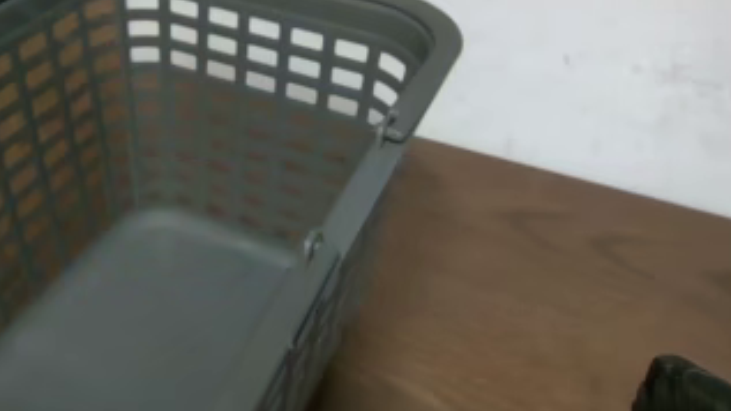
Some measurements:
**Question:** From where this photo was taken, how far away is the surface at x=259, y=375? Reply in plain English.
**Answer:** Estimated at 0.265 m.

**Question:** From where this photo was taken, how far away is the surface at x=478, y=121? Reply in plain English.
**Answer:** Estimated at 0.848 m.

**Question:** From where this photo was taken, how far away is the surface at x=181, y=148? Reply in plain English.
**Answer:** Estimated at 0.633 m.

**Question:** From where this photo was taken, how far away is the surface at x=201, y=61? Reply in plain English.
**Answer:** Estimated at 0.579 m.

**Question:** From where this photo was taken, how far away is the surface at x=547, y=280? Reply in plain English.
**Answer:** Estimated at 0.720 m.

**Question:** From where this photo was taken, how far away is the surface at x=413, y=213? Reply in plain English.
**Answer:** Estimated at 0.773 m.

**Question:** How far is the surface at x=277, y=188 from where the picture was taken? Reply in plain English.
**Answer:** It's 0.626 m away.

